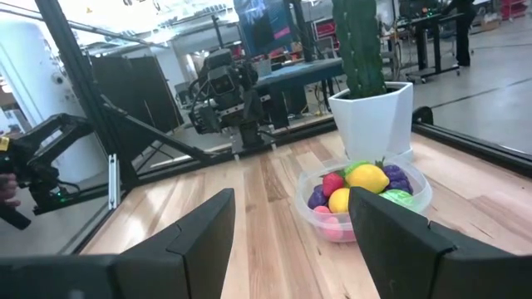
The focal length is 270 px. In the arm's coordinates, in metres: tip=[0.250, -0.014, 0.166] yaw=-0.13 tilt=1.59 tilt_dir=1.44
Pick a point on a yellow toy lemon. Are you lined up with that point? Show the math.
Yellow toy lemon: at (368, 178)
Going straight down, the gripper lands: below the image
Error right in the image ~ 0.099 m
Error up in the image ~ 0.229 m
Image right, in the arm's axes = (cos(yaw), sin(yaw)) = (cos(-0.13), sin(-0.13)) = (0.992, -0.130)
Image up, in the arm's axes = (-sin(yaw), cos(yaw)) = (0.130, 0.992)
Move = error right * image right + error up * image up = 0.099 * (0.992, -0.130) + 0.229 * (0.130, 0.992) = (0.128, 0.214) m
Target = tip + move = (0.250, -0.014) + (0.128, 0.214) = (0.378, 0.200) m
Distance to move = sqrt(0.128**2 + 0.214**2) = 0.249 m
Lined up (within 0.02 m)? 0.249 >= 0.02, so no
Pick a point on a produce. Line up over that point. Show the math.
Produce: at (318, 199)
Going straight down, the gripper lands: below the image
Error right in the image ~ 0.032 m
Error up in the image ~ 0.253 m
Image right, in the arm's axes = (cos(yaw), sin(yaw)) = (cos(-0.13), sin(-0.13)) = (0.992, -0.130)
Image up, in the arm's axes = (-sin(yaw), cos(yaw)) = (0.130, 0.992)
Move = error right * image right + error up * image up = 0.032 * (0.992, -0.130) + 0.253 * (0.130, 0.992) = (0.065, 0.247) m
Target = tip + move = (0.250, -0.014) + (0.065, 0.247) = (0.315, 0.233) m
Distance to move = sqrt(0.065**2 + 0.247**2) = 0.255 m
Already lined up (within 0.02 m)? 0.255 >= 0.02, so no
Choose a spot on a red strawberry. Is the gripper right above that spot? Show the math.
Red strawberry: at (333, 181)
Going straight down, the gripper lands: below the image
Error right in the image ~ 0.059 m
Error up in the image ~ 0.259 m
Image right, in the arm's axes = (cos(yaw), sin(yaw)) = (cos(-0.13), sin(-0.13)) = (0.992, -0.130)
Image up, in the arm's axes = (-sin(yaw), cos(yaw)) = (0.130, 0.992)
Move = error right * image right + error up * image up = 0.059 * (0.992, -0.130) + 0.259 * (0.130, 0.992) = (0.092, 0.249) m
Target = tip + move = (0.250, -0.014) + (0.092, 0.249) = (0.342, 0.235) m
Distance to move = sqrt(0.092**2 + 0.249**2) = 0.265 m
Lined up (within 0.02 m)? 0.265 >= 0.02, so no
